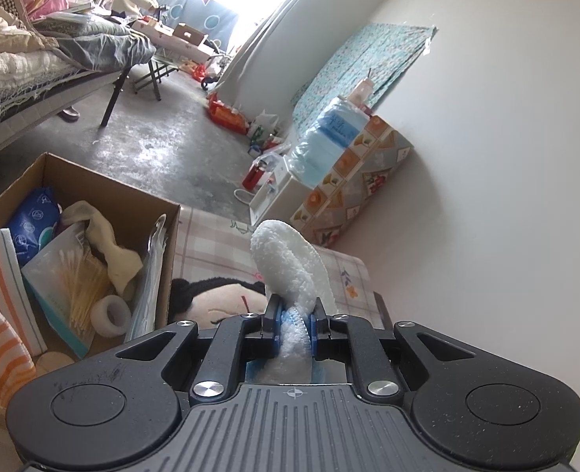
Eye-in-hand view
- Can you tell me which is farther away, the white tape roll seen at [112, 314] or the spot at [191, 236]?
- The spot at [191, 236]
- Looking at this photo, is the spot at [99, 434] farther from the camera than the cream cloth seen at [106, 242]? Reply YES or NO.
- NO
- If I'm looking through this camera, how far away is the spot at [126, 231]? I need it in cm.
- Around 36.3 cm
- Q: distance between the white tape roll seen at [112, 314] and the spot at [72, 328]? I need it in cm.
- Around 5.3 cm
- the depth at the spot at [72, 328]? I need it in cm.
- Around 24.0 cm
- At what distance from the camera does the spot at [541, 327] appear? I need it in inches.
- Around 17.9 in
